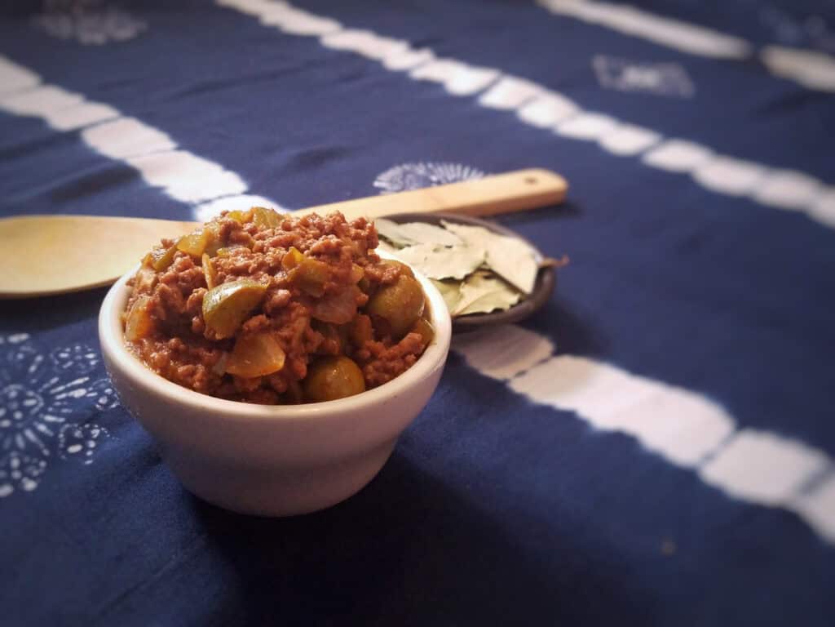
Question: how far is the dried bay leaf pile at (464,263) from the small gray dish at (495,317) in real life
Tell me briefly.
Answer: Close to 3.4 cm.

Question: How far are the ground beef at (280,311) and the green olive at (231,305) from each other? Answer in a sentence.
Answer: That's roughly 1.4 cm.

Question: How long is the ground beef at its longest point? Tell me briefly.
Answer: About 9.0 cm.

Question: Which is closest to the camera between the ground beef and the dried bay leaf pile? Answer in a sentence.
Answer: The closer one is the ground beef.

